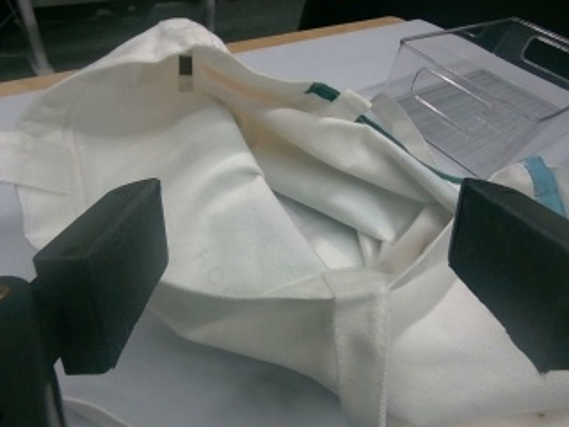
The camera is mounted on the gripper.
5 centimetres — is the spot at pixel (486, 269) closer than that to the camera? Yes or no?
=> No.
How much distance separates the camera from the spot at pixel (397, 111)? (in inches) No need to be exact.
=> Depth: 15 inches.
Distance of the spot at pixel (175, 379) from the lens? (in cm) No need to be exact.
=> Depth: 21 centimetres.
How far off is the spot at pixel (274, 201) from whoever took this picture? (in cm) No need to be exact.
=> The spot at pixel (274, 201) sits about 21 centimetres away.
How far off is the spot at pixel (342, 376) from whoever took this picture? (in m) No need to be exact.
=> Roughly 0.15 metres from the viewpoint.
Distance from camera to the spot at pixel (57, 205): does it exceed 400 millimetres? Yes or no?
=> No.
